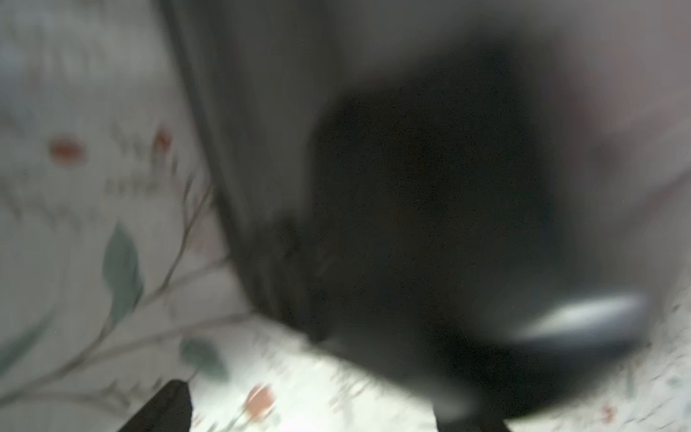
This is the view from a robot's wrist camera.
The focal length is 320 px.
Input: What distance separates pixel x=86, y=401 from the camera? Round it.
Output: About 9 centimeters
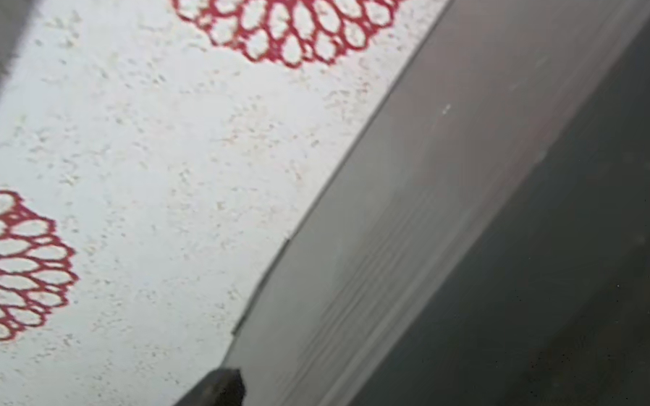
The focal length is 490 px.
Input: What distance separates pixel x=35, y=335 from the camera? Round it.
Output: About 54 centimeters
